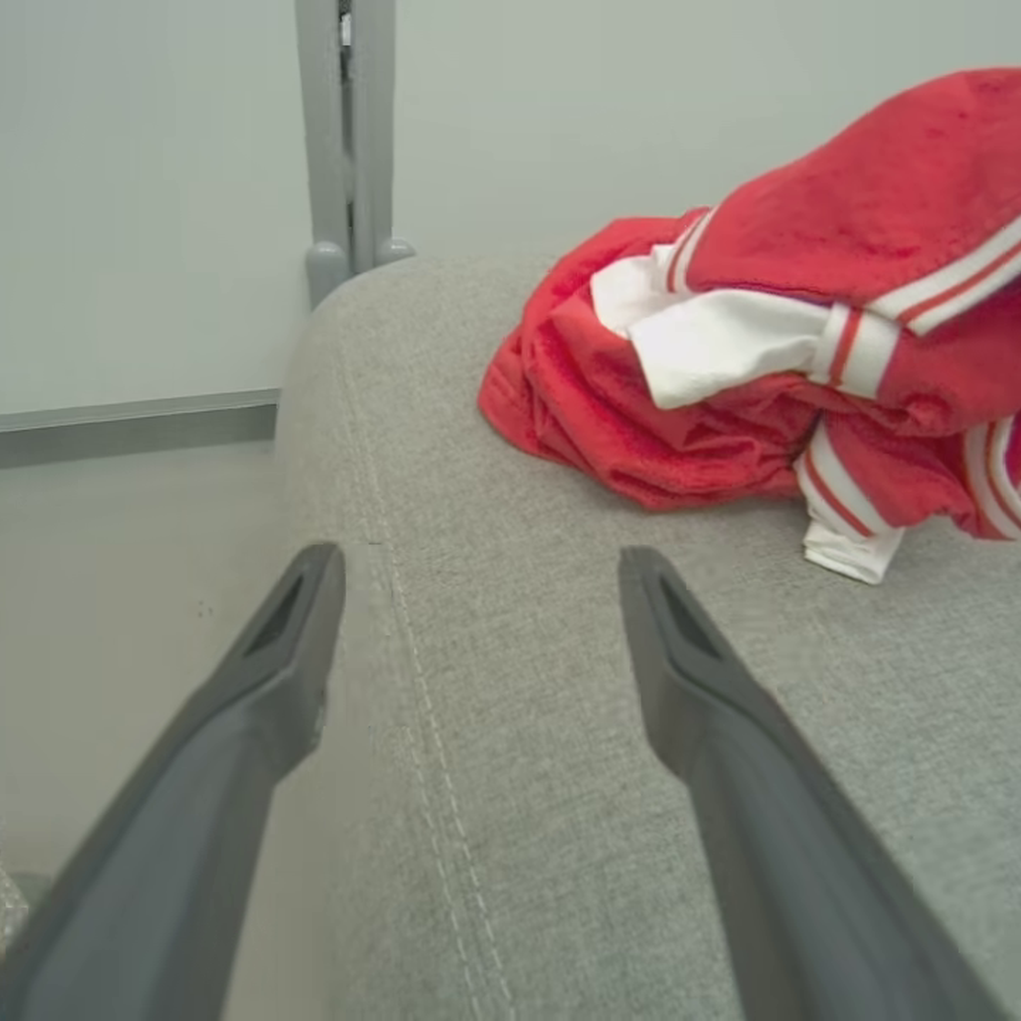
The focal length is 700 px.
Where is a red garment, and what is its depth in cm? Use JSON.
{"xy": [929, 324], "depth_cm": 16.9}
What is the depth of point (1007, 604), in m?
0.200
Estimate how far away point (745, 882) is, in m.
0.066
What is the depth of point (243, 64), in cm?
54.4
